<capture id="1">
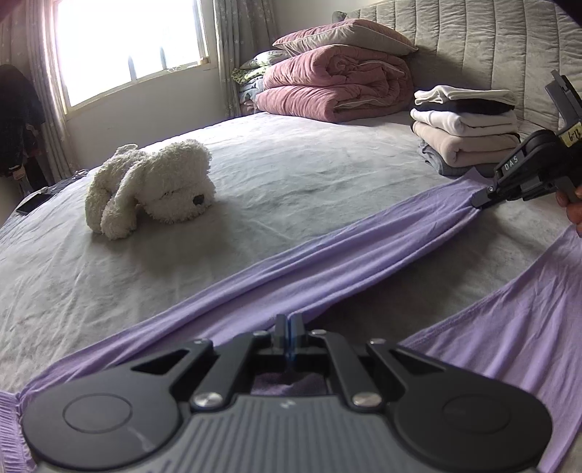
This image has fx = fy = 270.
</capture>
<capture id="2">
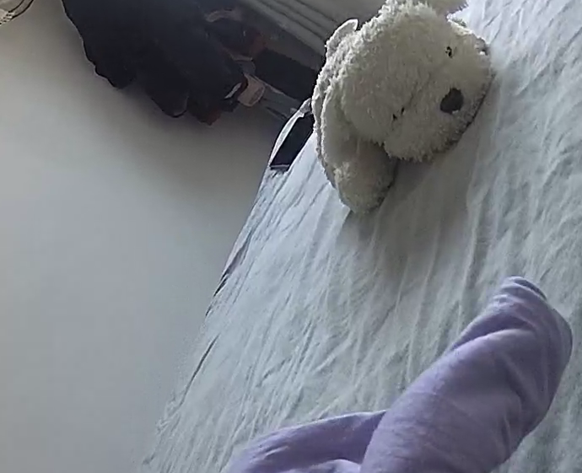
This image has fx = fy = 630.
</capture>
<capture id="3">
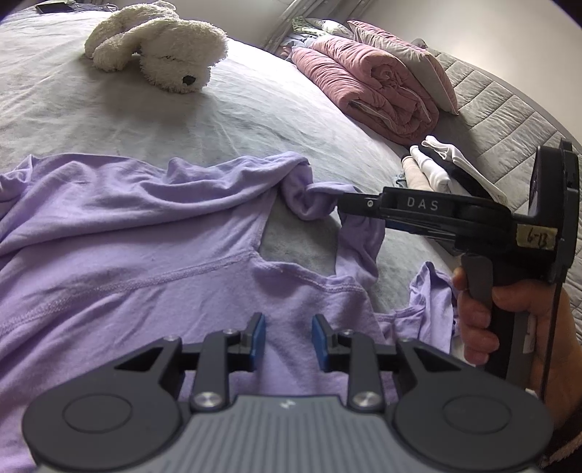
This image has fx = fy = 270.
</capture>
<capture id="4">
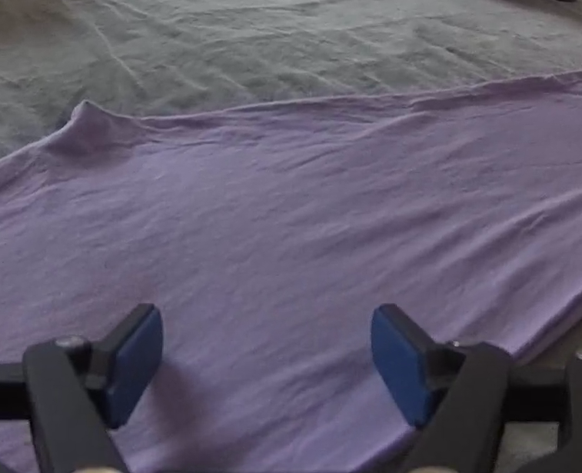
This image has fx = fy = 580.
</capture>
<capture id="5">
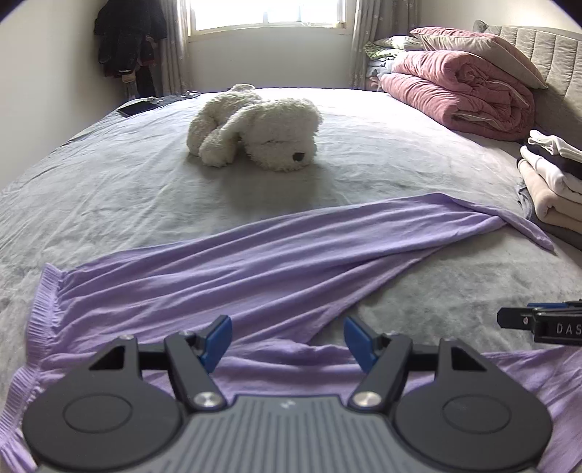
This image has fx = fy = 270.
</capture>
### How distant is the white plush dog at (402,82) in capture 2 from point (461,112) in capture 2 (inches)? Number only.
2.1

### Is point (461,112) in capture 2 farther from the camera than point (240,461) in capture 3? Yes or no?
yes

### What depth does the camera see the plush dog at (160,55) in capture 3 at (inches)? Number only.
10.7

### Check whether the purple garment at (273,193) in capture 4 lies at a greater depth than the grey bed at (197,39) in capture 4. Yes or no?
no

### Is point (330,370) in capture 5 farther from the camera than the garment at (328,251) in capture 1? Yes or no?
no

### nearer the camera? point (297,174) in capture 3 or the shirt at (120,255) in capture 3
shirt at (120,255) in capture 3

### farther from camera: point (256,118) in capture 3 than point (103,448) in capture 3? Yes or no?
yes

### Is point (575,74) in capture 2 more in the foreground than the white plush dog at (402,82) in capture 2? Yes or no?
yes

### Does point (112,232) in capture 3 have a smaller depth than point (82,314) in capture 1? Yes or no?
yes

